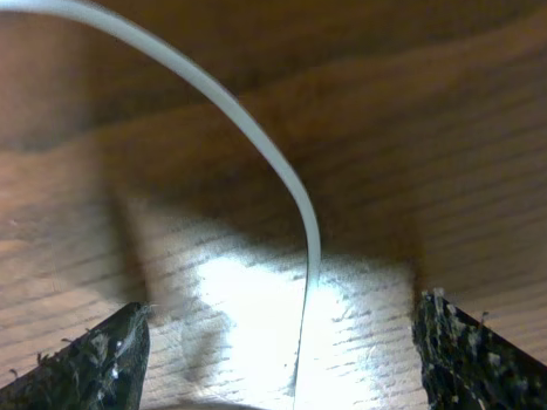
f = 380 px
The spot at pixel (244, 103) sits 3 in from the camera.
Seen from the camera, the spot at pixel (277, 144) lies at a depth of 3 in.
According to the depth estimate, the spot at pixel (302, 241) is 4 in from the camera.
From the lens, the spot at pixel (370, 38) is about 3 in away.
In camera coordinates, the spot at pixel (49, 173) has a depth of 4 in.
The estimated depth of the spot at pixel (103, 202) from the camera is 4 in.
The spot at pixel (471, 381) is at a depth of 3 in.
